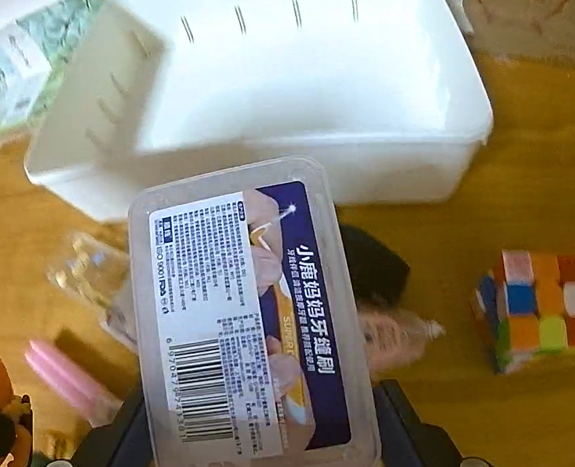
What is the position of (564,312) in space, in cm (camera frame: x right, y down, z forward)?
(15.0, 3.8, 18.2)

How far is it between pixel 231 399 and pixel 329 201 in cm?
5.6

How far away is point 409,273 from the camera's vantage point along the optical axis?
0.861 ft

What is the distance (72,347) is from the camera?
0.911ft

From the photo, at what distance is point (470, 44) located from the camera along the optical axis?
1.154ft

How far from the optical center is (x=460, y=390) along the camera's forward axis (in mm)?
224

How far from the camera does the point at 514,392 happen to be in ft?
0.710

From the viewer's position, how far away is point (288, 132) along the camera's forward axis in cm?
33.1

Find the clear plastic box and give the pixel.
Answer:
(256, 324)

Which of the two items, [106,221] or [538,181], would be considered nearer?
[538,181]

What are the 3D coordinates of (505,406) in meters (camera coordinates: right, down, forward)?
(0.138, 0.103, 0.213)

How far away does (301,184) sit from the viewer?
0.110 m

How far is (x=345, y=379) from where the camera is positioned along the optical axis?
9.3cm

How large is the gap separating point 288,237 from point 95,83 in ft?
1.071

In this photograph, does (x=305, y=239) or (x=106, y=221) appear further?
(x=106, y=221)

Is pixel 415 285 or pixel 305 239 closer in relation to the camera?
pixel 305 239

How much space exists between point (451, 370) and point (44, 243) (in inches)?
13.74

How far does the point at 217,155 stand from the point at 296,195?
5.31 inches
